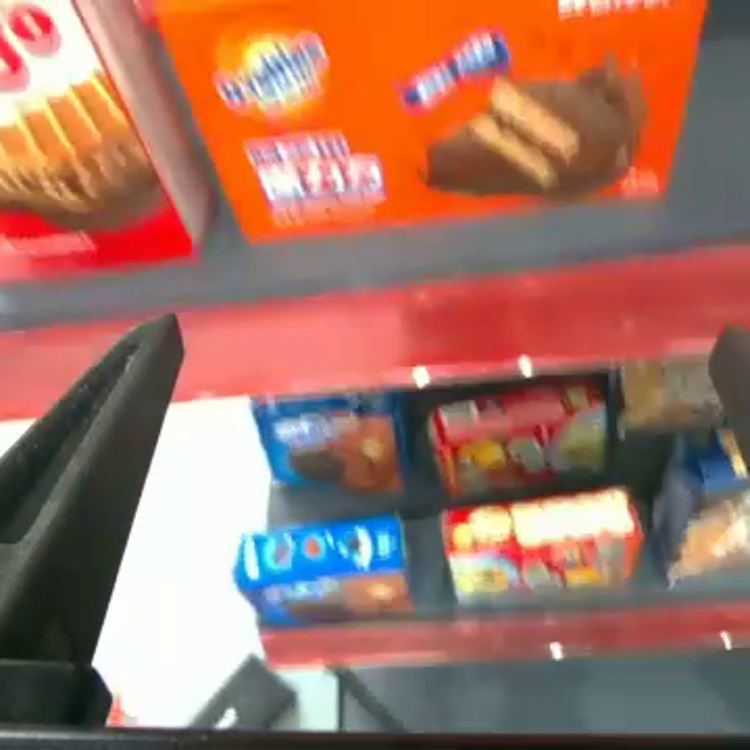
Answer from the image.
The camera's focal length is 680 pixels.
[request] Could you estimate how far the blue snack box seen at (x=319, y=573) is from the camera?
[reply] 0.522 meters
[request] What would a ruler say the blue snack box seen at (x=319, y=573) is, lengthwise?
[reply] 0.134 meters
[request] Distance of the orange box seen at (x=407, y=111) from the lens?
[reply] 0.237 meters
